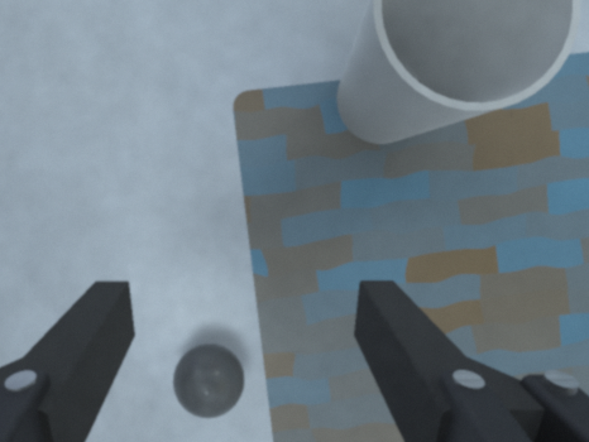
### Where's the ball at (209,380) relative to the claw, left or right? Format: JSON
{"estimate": "left"}

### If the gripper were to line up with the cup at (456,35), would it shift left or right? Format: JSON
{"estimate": "right"}

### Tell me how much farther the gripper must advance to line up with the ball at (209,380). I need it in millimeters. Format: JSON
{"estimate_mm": 68}

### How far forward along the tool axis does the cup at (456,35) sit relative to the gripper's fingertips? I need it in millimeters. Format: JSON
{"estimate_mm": 127}

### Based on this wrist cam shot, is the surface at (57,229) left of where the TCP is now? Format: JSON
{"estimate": true}

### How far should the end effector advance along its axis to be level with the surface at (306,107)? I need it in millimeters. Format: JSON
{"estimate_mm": 156}

